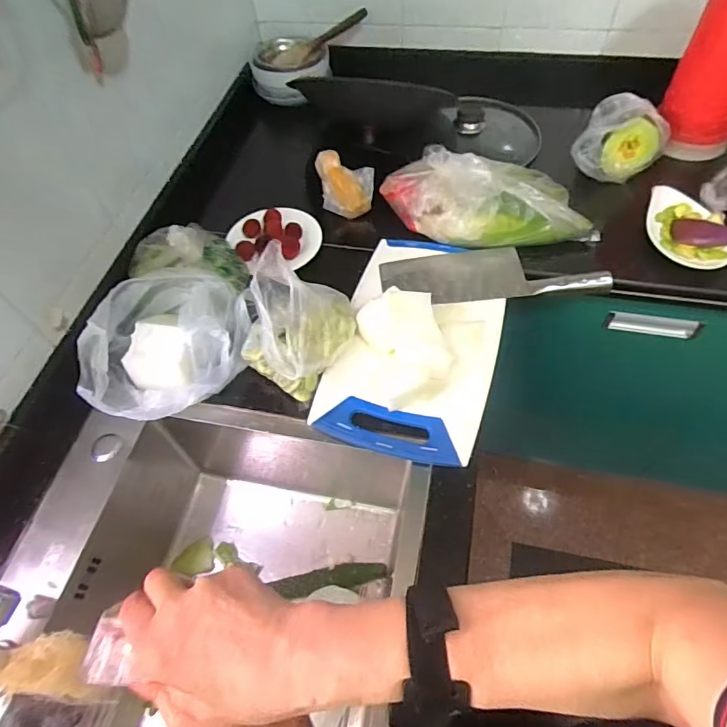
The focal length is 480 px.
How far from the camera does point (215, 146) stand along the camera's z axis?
3.145ft

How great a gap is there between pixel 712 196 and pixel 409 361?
0.567 meters

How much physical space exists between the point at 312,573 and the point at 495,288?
47.9cm

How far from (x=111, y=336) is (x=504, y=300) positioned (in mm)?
540

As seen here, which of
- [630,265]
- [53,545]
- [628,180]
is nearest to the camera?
[53,545]

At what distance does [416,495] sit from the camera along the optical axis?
564 millimetres

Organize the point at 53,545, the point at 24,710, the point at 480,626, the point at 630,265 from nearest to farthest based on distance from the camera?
the point at 480,626 → the point at 24,710 → the point at 53,545 → the point at 630,265

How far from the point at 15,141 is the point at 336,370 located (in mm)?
472

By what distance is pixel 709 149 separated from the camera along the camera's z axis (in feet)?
2.743

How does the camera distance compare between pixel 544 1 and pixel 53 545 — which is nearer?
pixel 53 545

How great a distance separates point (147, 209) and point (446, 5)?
70.3 centimetres

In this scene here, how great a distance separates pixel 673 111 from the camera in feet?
2.642

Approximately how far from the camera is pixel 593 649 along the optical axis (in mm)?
234

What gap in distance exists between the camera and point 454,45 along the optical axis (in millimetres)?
992

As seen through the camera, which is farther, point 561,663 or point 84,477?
point 84,477

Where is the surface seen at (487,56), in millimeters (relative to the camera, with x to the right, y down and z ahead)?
(257, -636, 1003)

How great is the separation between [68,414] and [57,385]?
0.040m

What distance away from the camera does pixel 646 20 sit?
88.7 cm

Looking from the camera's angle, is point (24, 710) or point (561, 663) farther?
point (24, 710)

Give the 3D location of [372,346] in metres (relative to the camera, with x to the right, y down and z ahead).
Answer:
(0.012, -0.023, 0.652)

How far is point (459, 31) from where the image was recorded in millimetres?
976

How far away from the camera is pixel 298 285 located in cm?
58.0

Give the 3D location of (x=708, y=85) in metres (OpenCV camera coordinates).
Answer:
(0.539, -0.435, 0.757)
